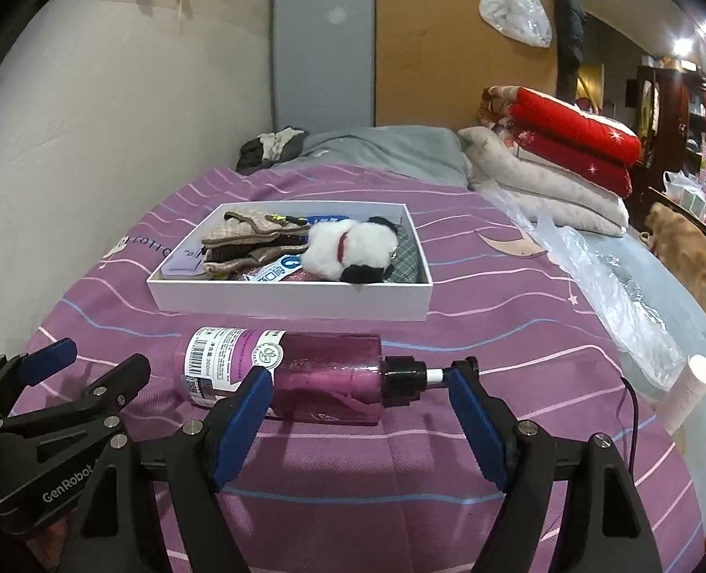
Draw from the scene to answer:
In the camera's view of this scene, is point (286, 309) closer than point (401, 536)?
No

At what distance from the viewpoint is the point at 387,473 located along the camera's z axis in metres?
0.128

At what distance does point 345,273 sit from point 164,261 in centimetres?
19.4

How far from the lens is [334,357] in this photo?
0.502 ft

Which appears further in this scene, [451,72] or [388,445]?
[451,72]

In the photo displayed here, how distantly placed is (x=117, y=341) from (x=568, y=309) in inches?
16.98

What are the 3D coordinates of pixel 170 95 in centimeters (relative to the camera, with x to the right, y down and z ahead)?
(-44.5, -46.5, 46.9)

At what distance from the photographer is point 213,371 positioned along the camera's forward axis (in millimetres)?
148

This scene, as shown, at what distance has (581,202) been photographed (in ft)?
2.063

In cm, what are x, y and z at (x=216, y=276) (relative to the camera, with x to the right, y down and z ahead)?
(-12.7, -1.0, 24.5)

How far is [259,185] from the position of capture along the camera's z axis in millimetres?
449

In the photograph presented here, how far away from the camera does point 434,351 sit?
0.698 ft

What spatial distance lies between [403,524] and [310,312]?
176 millimetres

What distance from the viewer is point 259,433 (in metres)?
0.147

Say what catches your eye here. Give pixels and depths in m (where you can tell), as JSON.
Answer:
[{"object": "pink pump bottle", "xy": [325, 377], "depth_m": 0.146}, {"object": "white box", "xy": [287, 302], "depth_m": 0.234}, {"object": "furry orange animal", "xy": [688, 256]}, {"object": "crumpled plastic sheet", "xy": [609, 284]}, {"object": "white cylinder", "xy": [692, 391]}, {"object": "beige cloth", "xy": [246, 247], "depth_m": 0.260}]

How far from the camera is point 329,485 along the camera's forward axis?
0.396 feet

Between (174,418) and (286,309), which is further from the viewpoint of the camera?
(286,309)

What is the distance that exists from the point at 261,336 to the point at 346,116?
113.7cm
